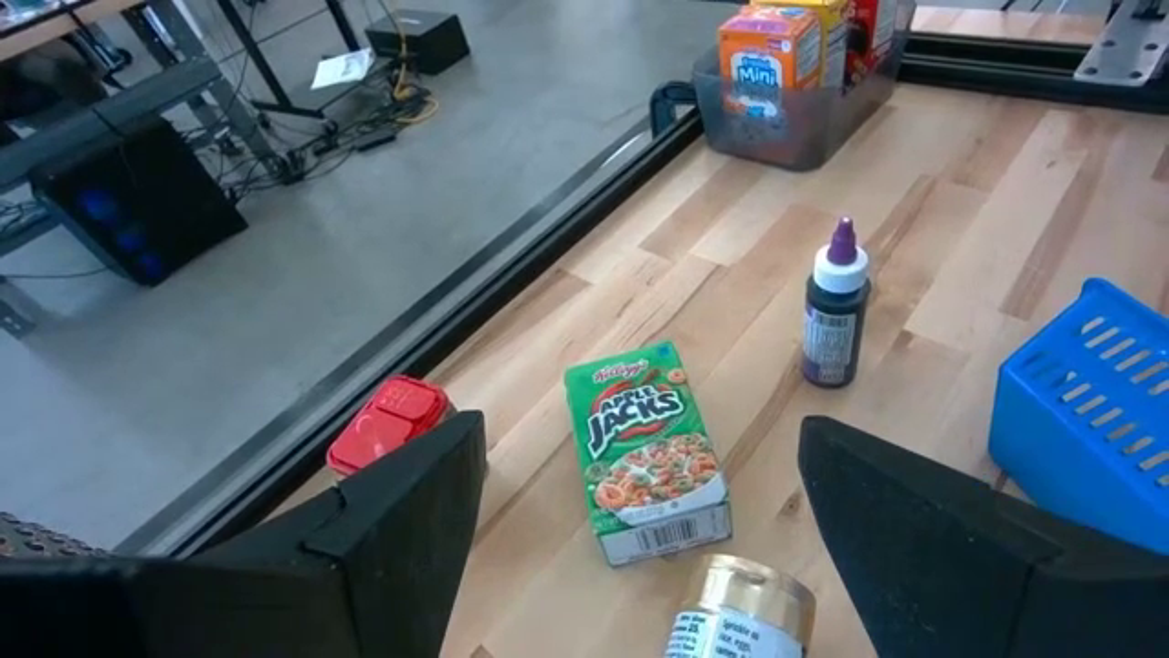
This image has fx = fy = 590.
Edge to edge, the purple-capped bottle spans 0.034 metres.
The breadth of the green carton is about 0.073 metres.
The estimated length of the green carton is 0.123 metres.
The distance from the camera to the green carton is 0.357 metres.
Between the small tin and the purple-capped bottle, the one that comes first in depth is the small tin.
